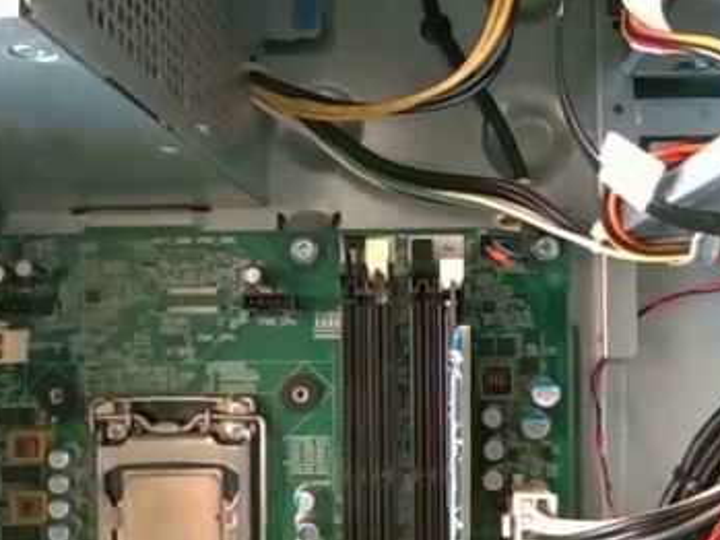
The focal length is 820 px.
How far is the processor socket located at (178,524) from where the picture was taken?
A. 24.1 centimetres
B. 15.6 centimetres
A.
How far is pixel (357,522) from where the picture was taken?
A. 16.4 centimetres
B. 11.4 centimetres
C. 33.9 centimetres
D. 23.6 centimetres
D.
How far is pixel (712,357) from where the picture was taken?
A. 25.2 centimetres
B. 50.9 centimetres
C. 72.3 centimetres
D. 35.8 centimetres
A.
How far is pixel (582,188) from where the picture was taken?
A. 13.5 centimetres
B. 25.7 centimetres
B.
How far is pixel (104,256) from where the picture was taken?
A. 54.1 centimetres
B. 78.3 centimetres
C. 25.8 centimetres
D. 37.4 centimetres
C.
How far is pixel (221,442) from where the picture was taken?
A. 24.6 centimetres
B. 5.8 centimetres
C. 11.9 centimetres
A.
